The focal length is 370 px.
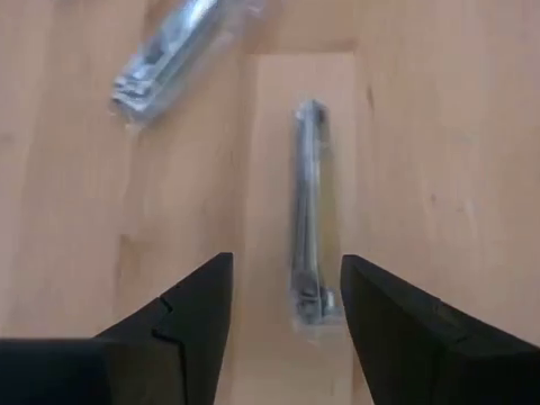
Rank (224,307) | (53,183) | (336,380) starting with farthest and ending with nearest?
(53,183)
(336,380)
(224,307)

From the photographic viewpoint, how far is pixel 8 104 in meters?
0.162

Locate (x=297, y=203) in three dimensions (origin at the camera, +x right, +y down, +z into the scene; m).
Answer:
(0.010, 0.000, 0.140)

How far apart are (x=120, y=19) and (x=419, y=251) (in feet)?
0.531

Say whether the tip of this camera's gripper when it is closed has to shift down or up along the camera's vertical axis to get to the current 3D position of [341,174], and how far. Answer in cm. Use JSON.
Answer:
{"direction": "up", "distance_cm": 3.0}

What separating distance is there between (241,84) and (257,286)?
8.3 centimetres

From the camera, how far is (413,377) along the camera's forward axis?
0.067 m

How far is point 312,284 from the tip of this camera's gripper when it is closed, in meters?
0.026

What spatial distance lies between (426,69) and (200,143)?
96 mm

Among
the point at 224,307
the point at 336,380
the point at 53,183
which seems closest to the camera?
the point at 224,307

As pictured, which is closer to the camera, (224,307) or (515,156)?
(224,307)

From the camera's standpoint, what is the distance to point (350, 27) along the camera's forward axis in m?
0.154

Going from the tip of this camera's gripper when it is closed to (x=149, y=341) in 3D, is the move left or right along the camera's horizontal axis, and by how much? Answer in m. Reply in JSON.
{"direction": "left", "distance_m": 0.027}

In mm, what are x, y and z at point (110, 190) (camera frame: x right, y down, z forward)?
(-66, -5, 150)

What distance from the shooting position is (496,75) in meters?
0.145

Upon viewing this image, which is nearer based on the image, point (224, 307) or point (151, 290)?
point (224, 307)

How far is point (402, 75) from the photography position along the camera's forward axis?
148 mm

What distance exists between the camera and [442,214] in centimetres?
13.7

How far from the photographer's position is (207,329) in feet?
0.245

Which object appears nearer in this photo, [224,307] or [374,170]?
[224,307]

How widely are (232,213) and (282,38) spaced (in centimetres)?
7.7

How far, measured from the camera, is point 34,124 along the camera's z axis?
0.159 metres

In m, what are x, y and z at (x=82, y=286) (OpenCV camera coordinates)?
(-0.075, 0.034, 0.144)

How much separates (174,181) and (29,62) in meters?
0.093

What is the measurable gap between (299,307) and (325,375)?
0.026m

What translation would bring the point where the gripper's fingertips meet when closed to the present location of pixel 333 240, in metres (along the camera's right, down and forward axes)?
(0.016, -0.005, 0.030)

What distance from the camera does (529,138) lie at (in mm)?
139
